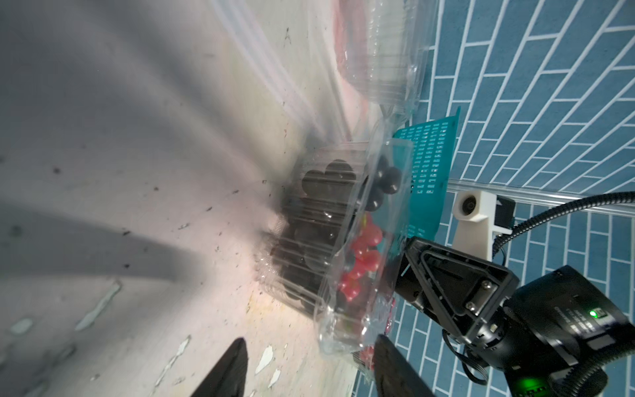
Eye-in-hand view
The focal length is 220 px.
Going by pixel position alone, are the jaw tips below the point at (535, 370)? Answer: No.
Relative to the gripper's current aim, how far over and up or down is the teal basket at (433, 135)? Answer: You'd go 0.208 m right and 0.025 m up.
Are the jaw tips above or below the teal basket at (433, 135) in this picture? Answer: In the picture, the jaw tips are below the teal basket at (433, 135).
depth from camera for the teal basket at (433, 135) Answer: Depth: 0.376 m.
